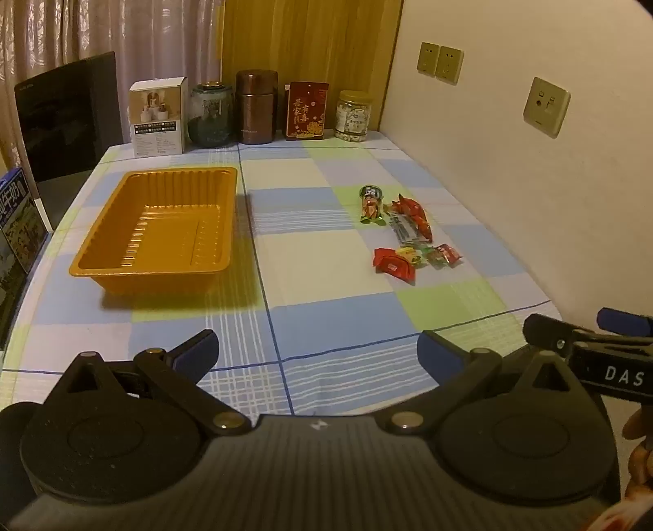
Could you estimate how far the spot at (465,383) is from the camera, in centimetres?
7.2 centimetres
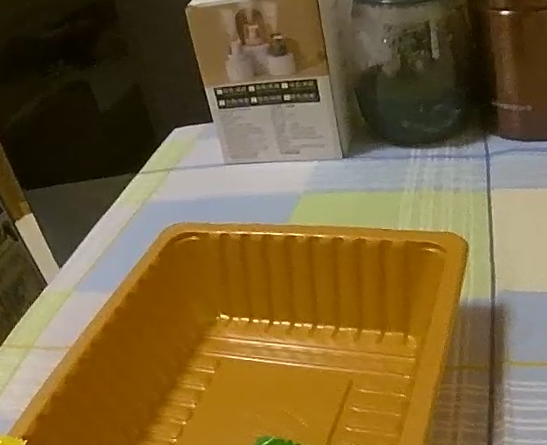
Could you estimate how far the spot at (272,320) is from the camera, in centimetres?
42.6 centimetres
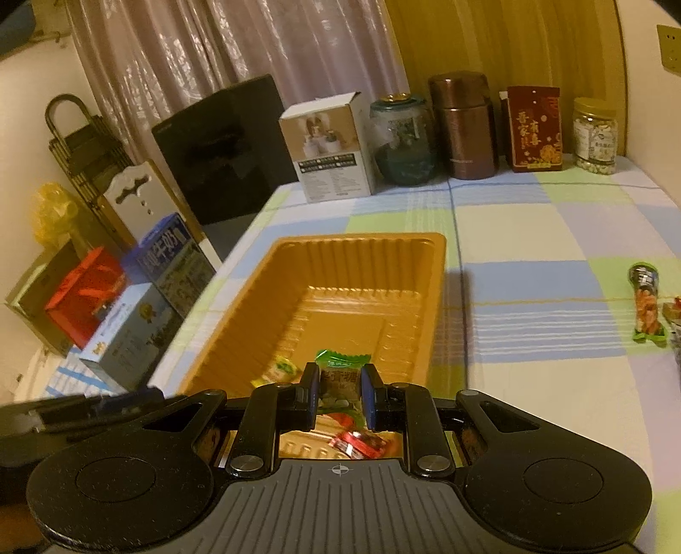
Could you estimate how far the spot at (459,213) is from the camera, in centimetres?
45.3 centimetres
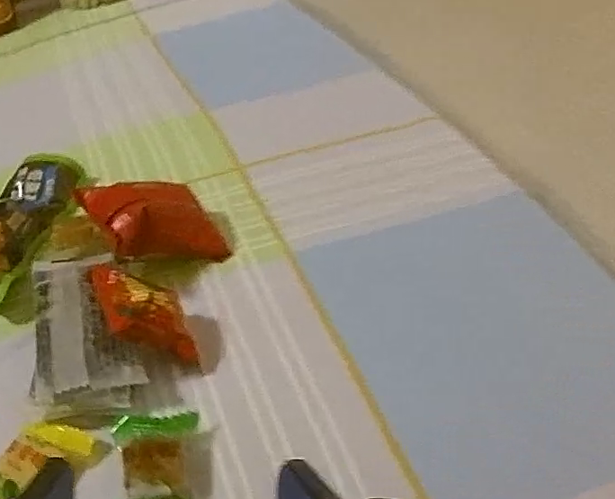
Could you estimate how far the spot at (155,144) is from the camera, in centimetres?
38.1 centimetres
